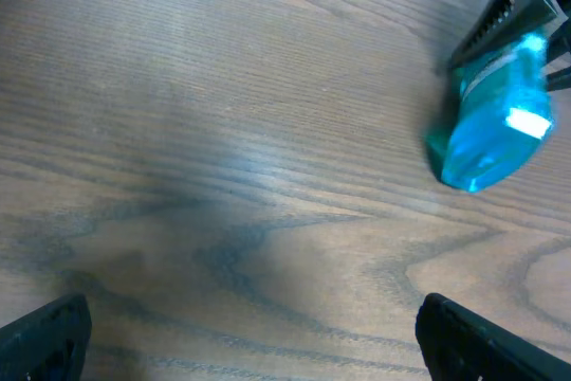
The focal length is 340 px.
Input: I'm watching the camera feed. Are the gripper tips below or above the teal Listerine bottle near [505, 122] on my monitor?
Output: below
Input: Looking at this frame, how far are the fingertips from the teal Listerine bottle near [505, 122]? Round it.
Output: 8 in
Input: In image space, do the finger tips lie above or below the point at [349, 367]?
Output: above
